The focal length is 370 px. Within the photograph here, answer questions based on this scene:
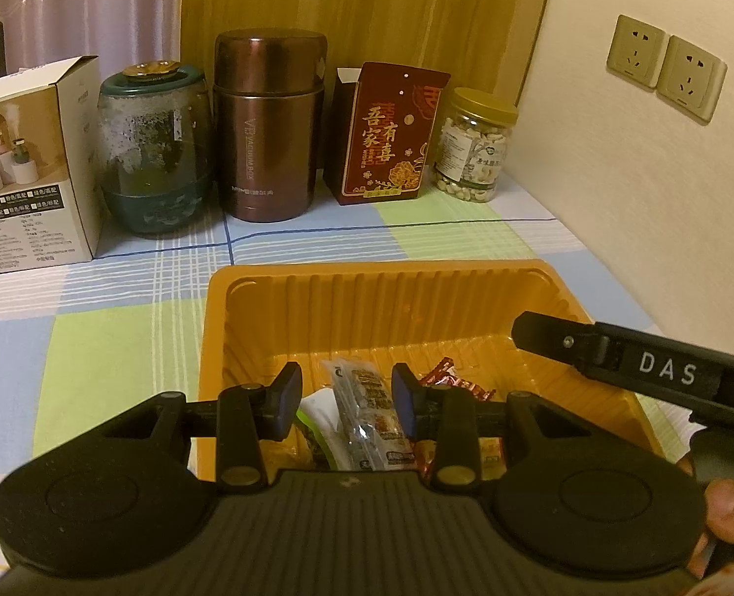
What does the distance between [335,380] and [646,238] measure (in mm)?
425

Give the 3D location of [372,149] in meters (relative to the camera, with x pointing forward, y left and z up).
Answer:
(0.373, -0.007, 0.158)

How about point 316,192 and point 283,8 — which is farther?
point 316,192

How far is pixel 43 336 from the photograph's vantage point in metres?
0.216

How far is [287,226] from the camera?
0.372 meters

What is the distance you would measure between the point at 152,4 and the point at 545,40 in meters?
1.062

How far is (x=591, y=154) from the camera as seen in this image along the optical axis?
417 millimetres

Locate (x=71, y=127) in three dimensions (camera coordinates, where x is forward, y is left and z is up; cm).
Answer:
(20.7, 24.5, 14.0)

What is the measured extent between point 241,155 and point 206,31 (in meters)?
0.153

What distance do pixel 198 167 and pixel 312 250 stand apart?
140 millimetres

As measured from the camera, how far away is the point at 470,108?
399 millimetres

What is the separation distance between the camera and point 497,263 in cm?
27.6

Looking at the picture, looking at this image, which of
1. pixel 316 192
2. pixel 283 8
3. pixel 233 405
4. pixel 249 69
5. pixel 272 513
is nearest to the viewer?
pixel 272 513

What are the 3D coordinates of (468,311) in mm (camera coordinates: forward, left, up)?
(286, -80, -11)

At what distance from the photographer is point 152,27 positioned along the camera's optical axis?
74.1 cm

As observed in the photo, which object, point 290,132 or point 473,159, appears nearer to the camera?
point 290,132

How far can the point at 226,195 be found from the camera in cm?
35.4

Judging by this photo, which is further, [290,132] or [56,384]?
[290,132]

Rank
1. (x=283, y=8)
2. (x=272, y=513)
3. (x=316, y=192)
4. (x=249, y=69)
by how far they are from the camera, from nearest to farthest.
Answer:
1. (x=272, y=513)
2. (x=249, y=69)
3. (x=283, y=8)
4. (x=316, y=192)

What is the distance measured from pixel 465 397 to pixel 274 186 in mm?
314

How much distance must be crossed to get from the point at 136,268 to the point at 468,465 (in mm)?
330

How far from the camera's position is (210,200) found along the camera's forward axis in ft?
1.249

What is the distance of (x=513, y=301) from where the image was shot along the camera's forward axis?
0.962ft
